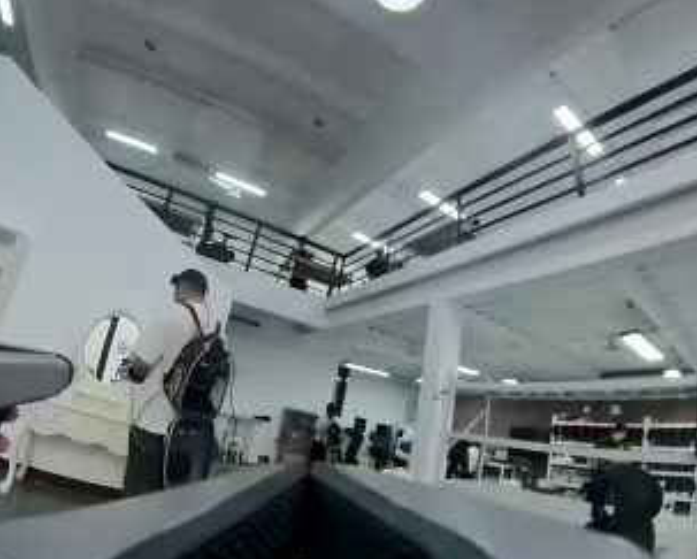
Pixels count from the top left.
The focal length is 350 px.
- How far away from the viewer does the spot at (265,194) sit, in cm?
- Roughly 851.9 centimetres.
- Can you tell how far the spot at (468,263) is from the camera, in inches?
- Approximately 122.7 inches.
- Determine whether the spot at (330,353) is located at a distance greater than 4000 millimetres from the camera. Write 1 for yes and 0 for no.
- 1
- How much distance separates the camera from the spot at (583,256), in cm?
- I'd say 221.0 centimetres.
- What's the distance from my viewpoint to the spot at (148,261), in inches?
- Its depth is about 114.7 inches.
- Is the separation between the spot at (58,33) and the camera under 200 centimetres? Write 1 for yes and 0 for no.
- 0
